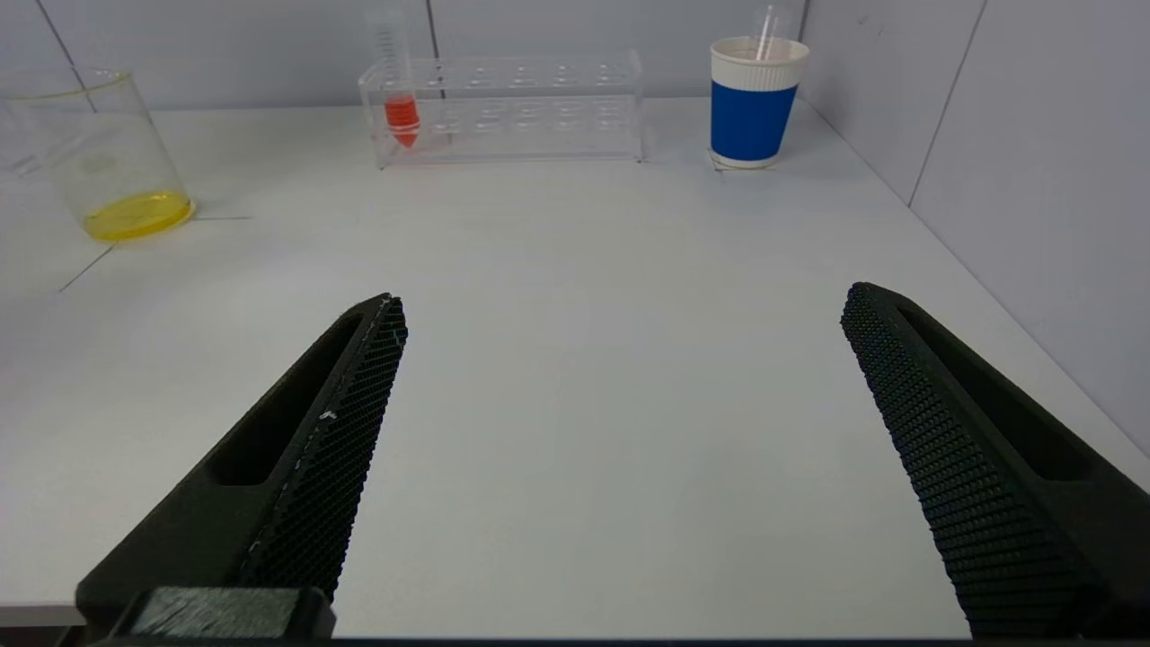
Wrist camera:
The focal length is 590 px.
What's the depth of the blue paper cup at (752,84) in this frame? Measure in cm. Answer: 45.0 cm
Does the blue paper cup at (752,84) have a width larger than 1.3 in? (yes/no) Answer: Yes
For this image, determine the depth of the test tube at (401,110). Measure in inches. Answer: 19.8 in
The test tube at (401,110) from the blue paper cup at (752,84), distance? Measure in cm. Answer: 29.2 cm
